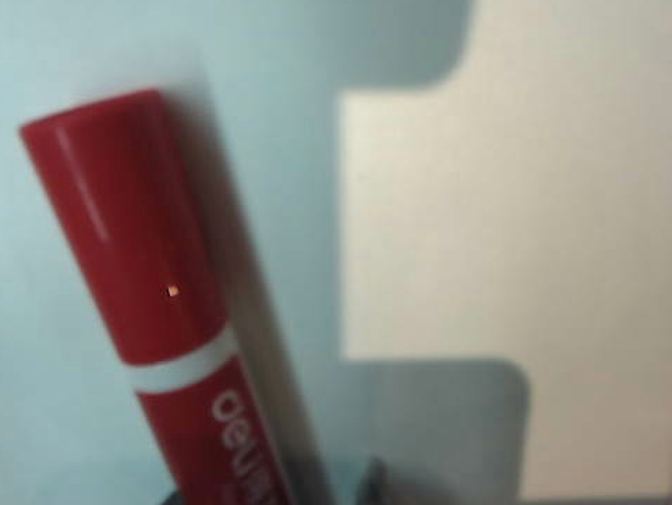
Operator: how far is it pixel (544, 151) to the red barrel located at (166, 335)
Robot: It's about 2.1 in.
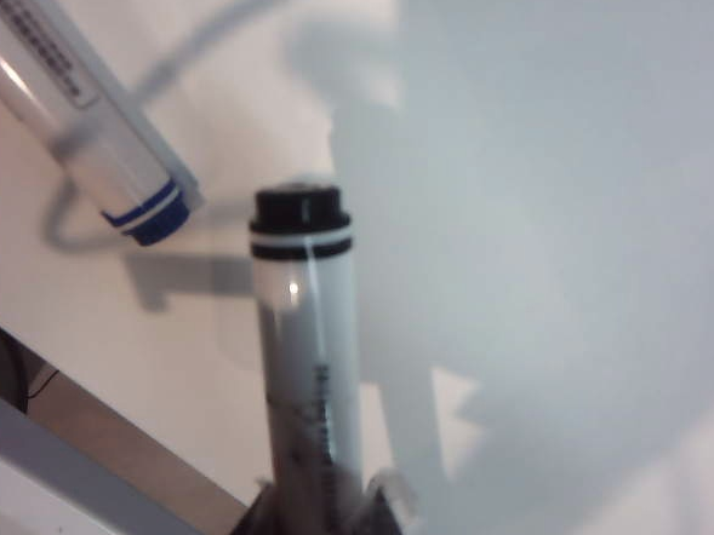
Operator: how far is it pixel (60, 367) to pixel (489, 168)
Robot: It's about 5.3 in.
